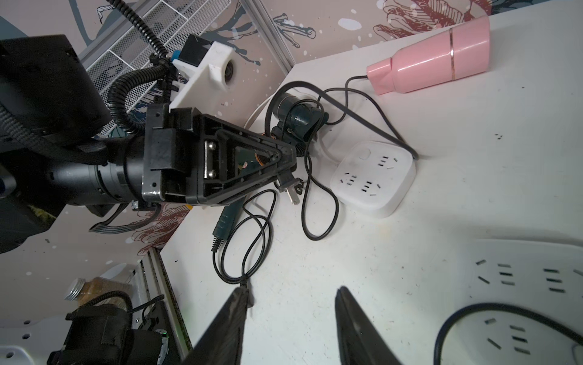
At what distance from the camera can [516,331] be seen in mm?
149

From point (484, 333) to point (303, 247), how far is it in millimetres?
209

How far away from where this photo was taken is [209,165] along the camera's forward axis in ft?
0.51

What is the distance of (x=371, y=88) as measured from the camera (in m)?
0.42

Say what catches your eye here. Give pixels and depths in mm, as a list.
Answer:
- dryer plug [288, 186]: 177 mm

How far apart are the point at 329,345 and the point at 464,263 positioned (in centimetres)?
16.3

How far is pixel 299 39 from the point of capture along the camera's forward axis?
0.66 metres

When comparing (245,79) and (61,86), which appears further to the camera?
(245,79)

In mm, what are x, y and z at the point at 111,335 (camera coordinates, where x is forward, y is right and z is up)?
(293, -256, -207)

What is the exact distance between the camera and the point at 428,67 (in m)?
0.31

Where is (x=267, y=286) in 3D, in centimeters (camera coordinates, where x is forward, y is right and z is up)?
(32.2, -3.6, -15.6)

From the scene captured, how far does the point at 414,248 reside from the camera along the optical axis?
0.24m

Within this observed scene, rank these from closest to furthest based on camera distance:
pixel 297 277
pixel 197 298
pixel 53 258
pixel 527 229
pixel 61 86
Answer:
pixel 61 86 < pixel 527 229 < pixel 297 277 < pixel 197 298 < pixel 53 258

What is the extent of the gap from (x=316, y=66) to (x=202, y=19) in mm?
322

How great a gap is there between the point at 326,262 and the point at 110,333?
1.063ft

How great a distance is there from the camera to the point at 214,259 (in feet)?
1.34

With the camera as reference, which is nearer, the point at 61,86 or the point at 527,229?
the point at 61,86

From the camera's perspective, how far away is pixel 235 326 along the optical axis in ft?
0.26
